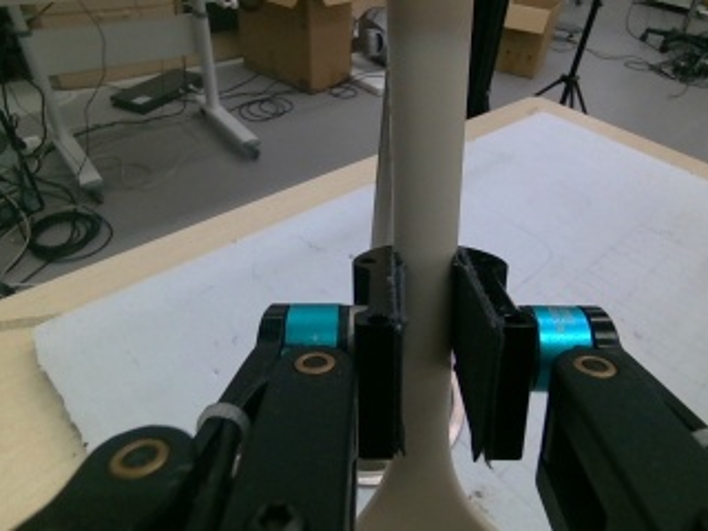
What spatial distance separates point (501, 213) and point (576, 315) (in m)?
0.512

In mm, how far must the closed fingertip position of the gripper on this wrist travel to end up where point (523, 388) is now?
40

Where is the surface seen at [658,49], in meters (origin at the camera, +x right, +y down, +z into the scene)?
(2.289, -1.624, 3.470)

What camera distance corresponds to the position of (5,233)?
4.671 feet

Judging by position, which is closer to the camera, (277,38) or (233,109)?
(233,109)

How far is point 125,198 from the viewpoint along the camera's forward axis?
64.77 inches

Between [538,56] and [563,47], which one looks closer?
[538,56]

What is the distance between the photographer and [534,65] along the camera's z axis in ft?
9.002

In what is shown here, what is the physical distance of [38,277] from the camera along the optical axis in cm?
134.3

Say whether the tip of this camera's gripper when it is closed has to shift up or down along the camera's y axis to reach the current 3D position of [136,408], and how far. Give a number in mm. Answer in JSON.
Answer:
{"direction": "down", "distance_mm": 96}

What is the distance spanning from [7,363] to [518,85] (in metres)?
2.870

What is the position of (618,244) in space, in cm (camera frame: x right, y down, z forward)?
(30.4, -2.4, 53.5)

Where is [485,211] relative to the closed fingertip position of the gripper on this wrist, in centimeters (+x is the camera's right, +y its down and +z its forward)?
(14.4, -7.3, 45.9)

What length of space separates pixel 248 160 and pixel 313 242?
1.463m

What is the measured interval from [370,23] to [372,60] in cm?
18.5

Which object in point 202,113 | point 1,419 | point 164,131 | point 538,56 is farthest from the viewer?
point 538,56

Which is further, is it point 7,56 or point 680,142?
point 680,142

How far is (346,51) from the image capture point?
7.920 feet

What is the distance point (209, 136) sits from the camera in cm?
200.2

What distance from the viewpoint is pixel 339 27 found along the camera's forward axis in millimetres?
2309

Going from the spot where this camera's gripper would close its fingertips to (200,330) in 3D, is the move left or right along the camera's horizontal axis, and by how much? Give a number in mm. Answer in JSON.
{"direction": "left", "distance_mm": 145}

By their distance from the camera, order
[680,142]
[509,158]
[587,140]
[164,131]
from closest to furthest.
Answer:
[509,158]
[587,140]
[164,131]
[680,142]

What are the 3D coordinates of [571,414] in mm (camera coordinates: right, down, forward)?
(30, 20, 64)

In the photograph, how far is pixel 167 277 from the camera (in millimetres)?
457

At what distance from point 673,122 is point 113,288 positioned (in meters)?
2.967

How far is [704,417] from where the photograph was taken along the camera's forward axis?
0.369 meters

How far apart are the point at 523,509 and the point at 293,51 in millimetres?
2390
